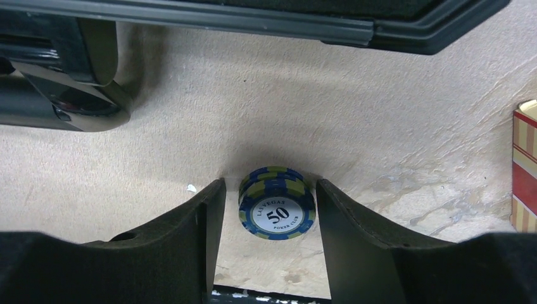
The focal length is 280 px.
The depth of the blue-rimmed chip at [277, 204] is 14 cm.
The real width of the blue-rimmed chip at [277, 204] is roughly 4 cm.
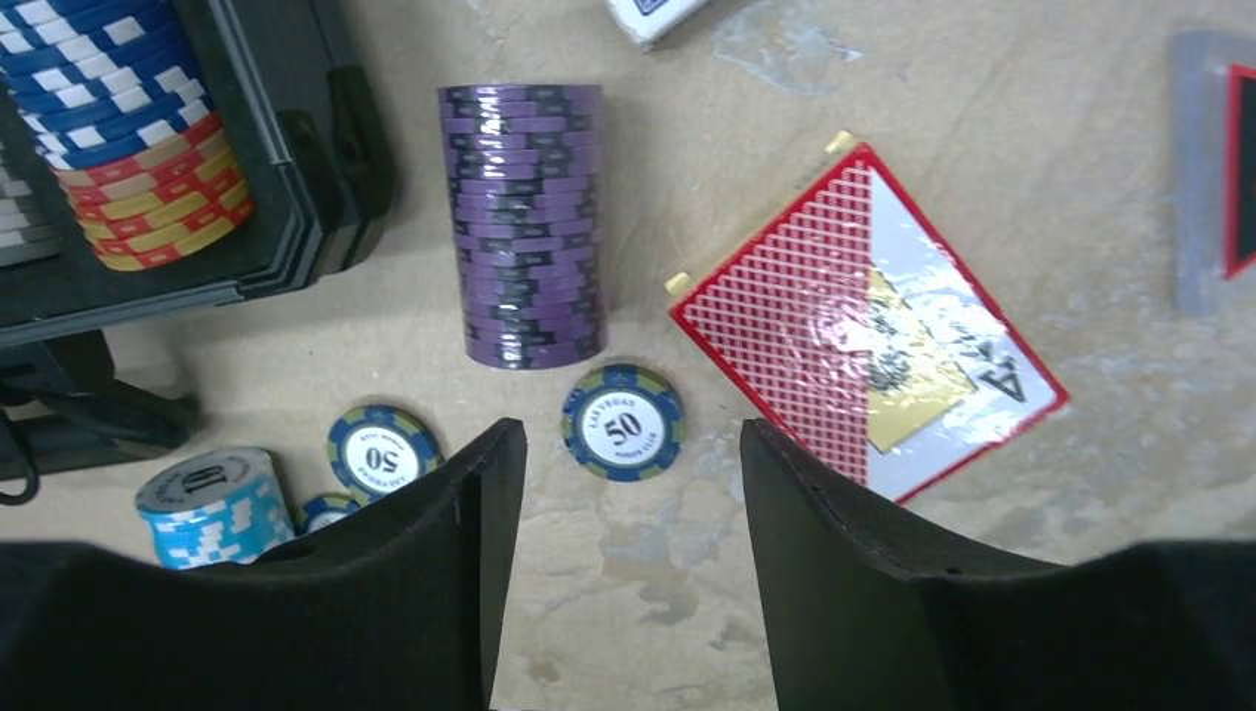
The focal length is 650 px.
The depth of the blue-rimmed chip at [621, 408] is 20 cm.
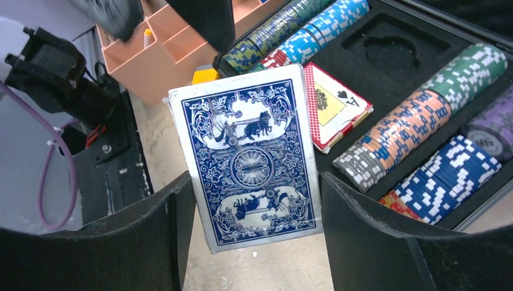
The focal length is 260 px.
The depth of the blue card deck is 13 cm.
